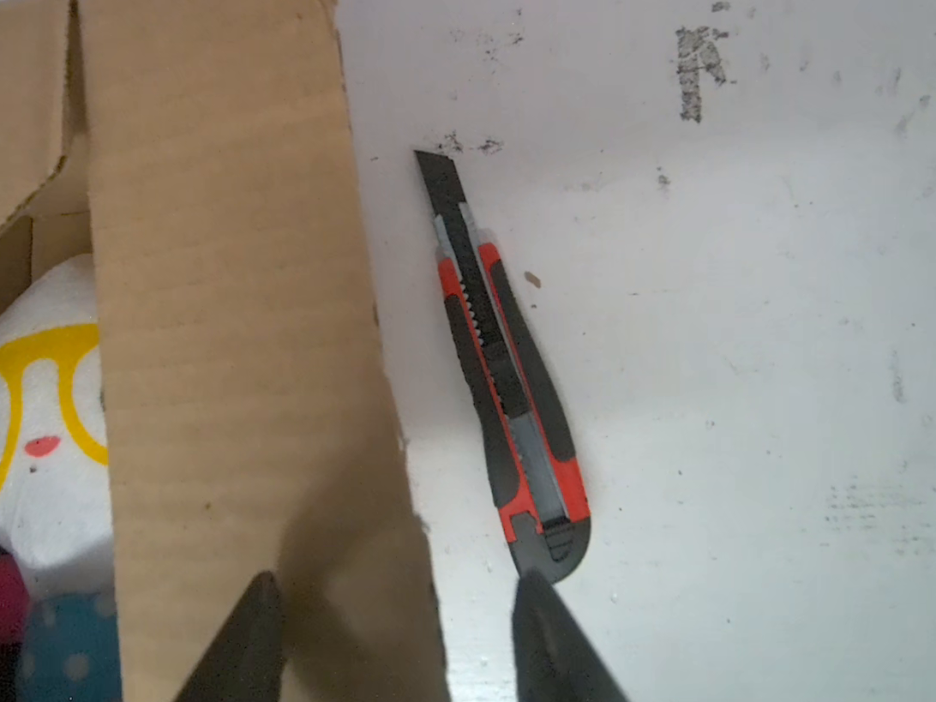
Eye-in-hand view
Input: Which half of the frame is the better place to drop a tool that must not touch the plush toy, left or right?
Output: Right
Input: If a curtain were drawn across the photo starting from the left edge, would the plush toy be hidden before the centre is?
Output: Yes
